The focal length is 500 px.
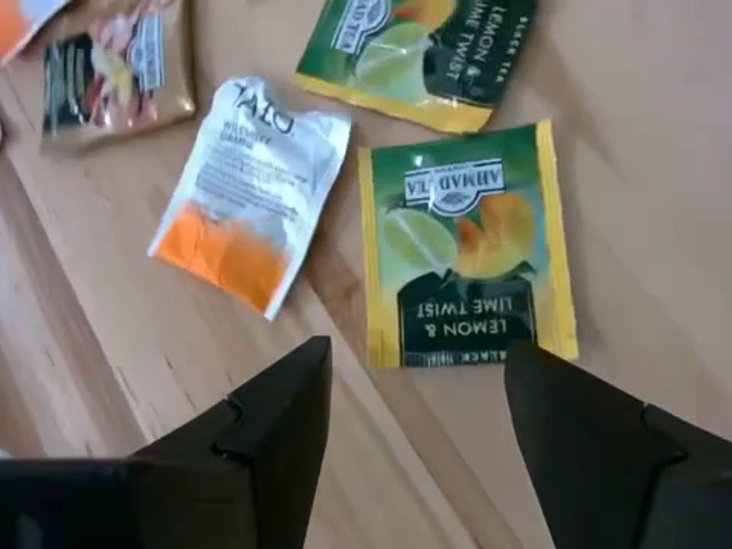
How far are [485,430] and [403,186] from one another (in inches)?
3.30

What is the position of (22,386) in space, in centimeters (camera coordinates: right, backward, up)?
(-14.4, -21.0, -4.7)

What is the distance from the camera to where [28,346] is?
0.212m

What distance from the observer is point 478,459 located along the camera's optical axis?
153 mm

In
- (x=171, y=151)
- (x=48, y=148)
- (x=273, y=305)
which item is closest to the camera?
(x=273, y=305)

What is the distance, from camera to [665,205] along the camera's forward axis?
0.146 m

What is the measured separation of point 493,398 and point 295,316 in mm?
73

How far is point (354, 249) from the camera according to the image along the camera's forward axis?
0.568 ft

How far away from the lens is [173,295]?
0.633 ft

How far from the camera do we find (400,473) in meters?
0.160

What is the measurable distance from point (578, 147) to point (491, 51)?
4.4cm

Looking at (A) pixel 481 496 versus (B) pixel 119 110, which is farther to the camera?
(B) pixel 119 110

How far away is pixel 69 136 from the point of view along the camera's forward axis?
0.216m

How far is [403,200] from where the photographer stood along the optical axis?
6.58 inches

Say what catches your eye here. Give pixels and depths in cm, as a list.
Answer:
- green sachet (467,244): 15.8 cm

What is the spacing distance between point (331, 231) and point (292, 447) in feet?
0.365

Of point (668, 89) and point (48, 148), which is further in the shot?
point (48, 148)

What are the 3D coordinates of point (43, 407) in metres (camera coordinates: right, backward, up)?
(-0.133, -0.206, -0.055)
